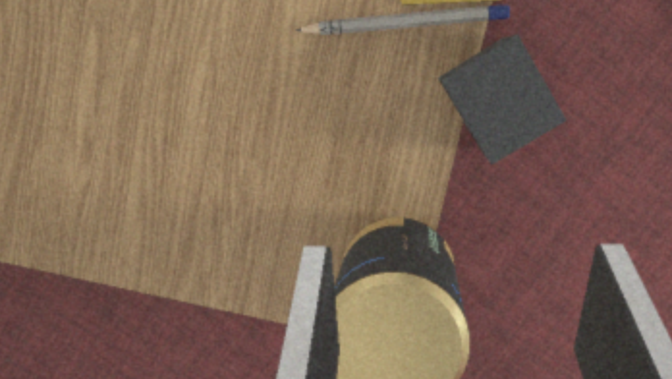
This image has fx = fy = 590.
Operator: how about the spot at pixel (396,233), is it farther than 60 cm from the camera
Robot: No.
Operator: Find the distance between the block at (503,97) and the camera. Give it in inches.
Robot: Close to 12.3 in.
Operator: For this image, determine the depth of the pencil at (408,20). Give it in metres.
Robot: Approximately 0.353 m.
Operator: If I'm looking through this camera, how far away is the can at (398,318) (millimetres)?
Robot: Approximately 285 mm.
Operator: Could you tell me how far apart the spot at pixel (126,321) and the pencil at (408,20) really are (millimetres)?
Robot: Best guess: 277 mm.
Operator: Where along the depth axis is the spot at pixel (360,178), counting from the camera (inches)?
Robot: The camera is 15.2 in from the spot at pixel (360,178).
